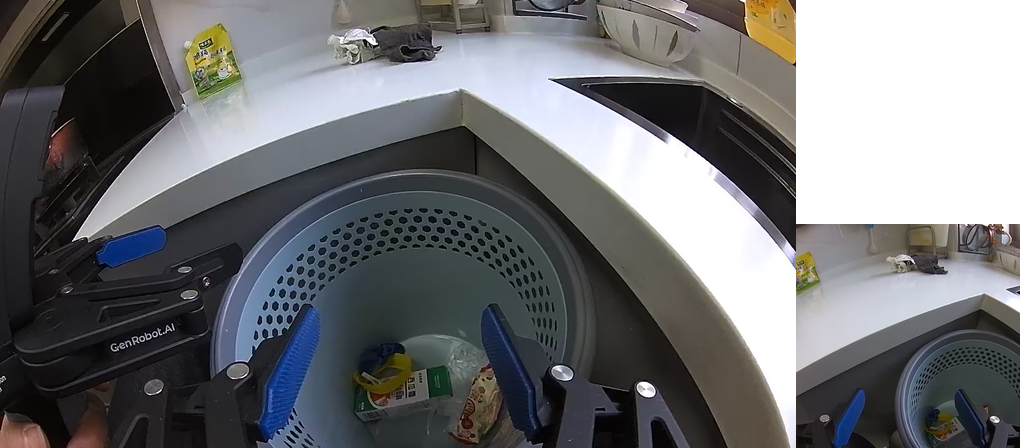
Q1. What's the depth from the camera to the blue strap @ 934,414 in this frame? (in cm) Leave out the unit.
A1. 34.4

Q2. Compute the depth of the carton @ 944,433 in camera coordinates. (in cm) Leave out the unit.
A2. 29.3

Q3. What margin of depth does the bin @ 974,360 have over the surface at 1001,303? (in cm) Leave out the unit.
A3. 7.3

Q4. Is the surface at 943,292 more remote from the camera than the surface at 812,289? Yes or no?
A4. no

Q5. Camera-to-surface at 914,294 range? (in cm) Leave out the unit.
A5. 23.9

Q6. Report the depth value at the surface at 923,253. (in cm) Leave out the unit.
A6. 60.5

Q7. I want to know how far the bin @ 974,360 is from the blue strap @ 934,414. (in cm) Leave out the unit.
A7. 19.2

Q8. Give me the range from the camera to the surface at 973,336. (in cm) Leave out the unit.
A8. 25.0

